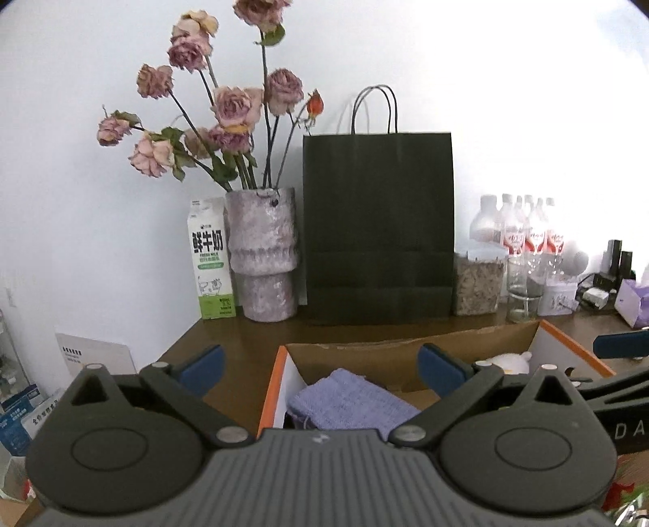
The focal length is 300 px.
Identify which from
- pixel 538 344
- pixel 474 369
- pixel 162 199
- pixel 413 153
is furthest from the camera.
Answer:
pixel 162 199

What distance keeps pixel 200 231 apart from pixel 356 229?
0.936 feet

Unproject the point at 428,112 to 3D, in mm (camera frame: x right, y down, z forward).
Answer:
(215, -321, 522)

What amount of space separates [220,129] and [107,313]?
692 mm

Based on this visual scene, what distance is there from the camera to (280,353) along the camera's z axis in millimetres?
303

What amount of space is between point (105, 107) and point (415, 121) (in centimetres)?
78.3

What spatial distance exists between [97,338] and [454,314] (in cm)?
101.0

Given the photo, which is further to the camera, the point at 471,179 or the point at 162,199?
the point at 162,199

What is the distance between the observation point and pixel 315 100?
35.2 centimetres

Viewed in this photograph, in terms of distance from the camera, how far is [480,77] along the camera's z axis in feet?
1.586

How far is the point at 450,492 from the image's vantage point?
0.039 meters

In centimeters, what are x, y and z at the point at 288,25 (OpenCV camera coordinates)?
(-7.2, -53.1, 49.1)

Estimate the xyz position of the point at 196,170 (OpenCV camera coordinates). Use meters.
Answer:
(-0.277, -0.222, 0.600)

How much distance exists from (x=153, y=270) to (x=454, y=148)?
2.440 ft

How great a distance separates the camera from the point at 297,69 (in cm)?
52.1

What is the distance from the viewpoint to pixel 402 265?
0.495 meters

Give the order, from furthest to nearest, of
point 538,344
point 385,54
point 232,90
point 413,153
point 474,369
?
point 385,54 > point 413,153 > point 232,90 > point 538,344 > point 474,369

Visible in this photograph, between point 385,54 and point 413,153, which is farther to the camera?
point 385,54

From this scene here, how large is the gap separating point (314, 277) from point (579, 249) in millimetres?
602

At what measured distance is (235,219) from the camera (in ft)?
1.643

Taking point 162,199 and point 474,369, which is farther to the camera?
point 162,199

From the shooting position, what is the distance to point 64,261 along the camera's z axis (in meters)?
0.704

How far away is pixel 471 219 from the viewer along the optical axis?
574 millimetres
